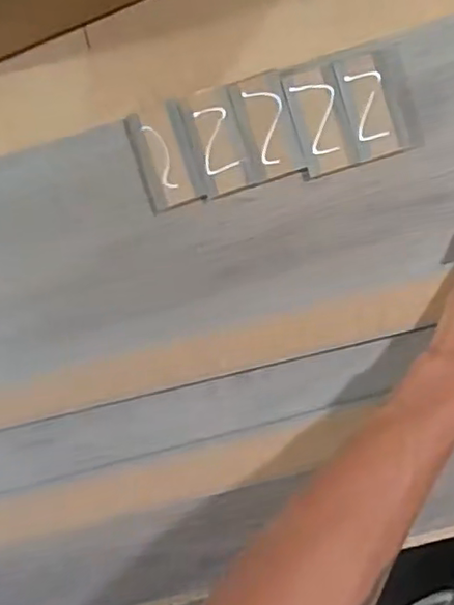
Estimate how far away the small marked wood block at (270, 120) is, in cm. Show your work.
Edges: (252, 78), (280, 177)
Actual span ~ 7.8 cm
Span in pixels = sqrt((280 - 252)**2 + (177 - 78)**2) = 103 px
Focal length ~ 640 px
Distance from the camera = focal length * actual span / span in pixels = 640 * 7.8 / 103 = 48.5 cm
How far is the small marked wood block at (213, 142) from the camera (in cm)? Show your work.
Edges: (199, 92), (231, 192)
Actual span ~ 8.0 cm
Span in pixels = sqrt((231 - 199)**2 + (192 - 92)**2) = 105 px
Distance from the camera = focal length * actual span / span in pixels = 640 * 8.0 / 105 = 48.8 cm
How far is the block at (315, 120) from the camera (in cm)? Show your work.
Edges: (306, 68), (335, 171)
Actual span ~ 8.0 cm
Span in pixels = sqrt((335 - 306)**2 + (171 - 68)**2) = 107 px
Distance from the camera = focal length * actual span / span in pixels = 640 * 8.0 / 107 = 47.9 cm
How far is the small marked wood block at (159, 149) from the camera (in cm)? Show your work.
Edges: (149, 108), (180, 205)
Actual span ~ 7.8 cm
Span in pixels = sqrt((180 - 149)**2 + (205 - 108)**2) = 102 px
Distance from the camera = focal length * actual span / span in pixels = 640 * 7.8 / 102 = 48.9 cm
